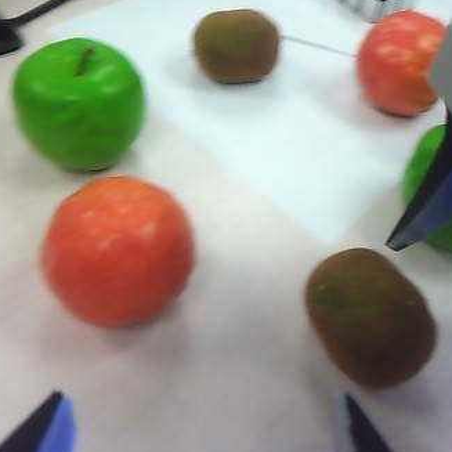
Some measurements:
To place a cup beside the green apple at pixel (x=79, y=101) on the side away from the kiwi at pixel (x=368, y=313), should it go right or left of the green apple in the image? Format: JSON
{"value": "left"}
Would choosing the green apple be an error if the request was for whichever of the green apple and the kiwi is further left in the image? Format: JSON
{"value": "no"}
